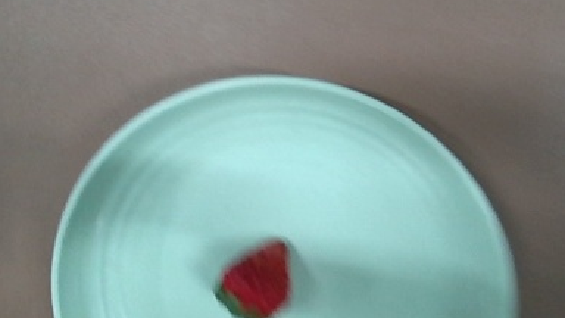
I'd like to know the width of the red strawberry. [centimetres]
Maybe 3.6 centimetres.

Estimate the distance between the camera and the red strawberry. [centimetres]
Estimated at 23.8 centimetres.

